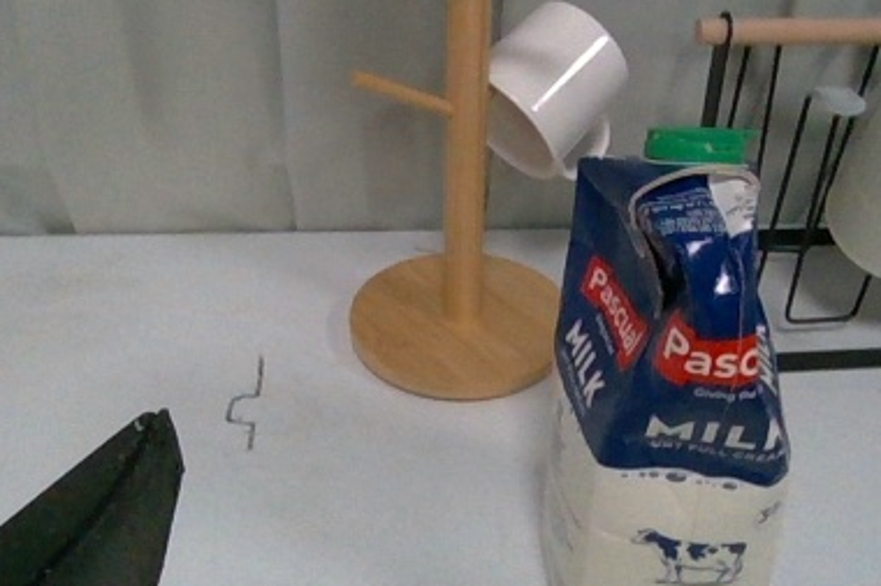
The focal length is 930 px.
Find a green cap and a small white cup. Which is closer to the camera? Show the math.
Green cap: pixel (673, 144), depth ≈ 28.6 cm
Small white cup: pixel (559, 68), depth ≈ 45.8 cm
Compare the depths: 28.6 < 45.8
Closer to the camera: green cap
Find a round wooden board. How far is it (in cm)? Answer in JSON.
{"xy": [497, 353], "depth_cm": 48.9}
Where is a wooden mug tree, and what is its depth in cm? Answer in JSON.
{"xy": [457, 323], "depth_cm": 50.8}
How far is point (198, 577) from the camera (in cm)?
38.3
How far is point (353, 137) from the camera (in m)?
0.56
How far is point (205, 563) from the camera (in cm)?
38.9
